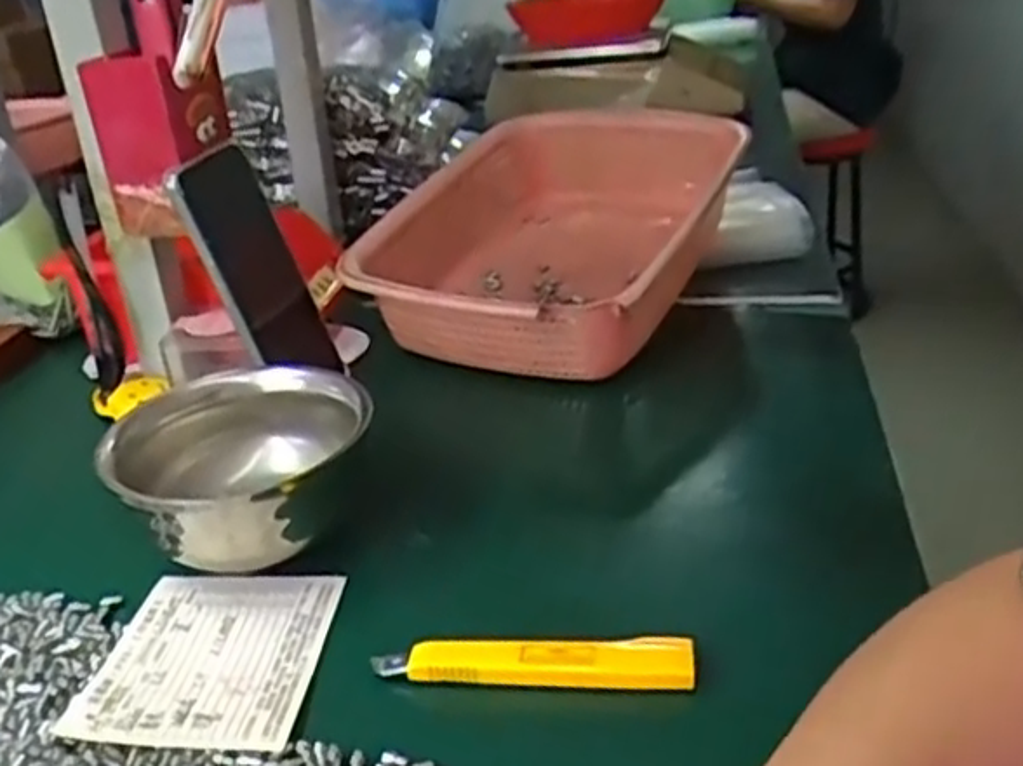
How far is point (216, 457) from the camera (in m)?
0.451
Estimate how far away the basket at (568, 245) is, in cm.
71.9
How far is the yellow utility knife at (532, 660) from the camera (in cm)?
39.7
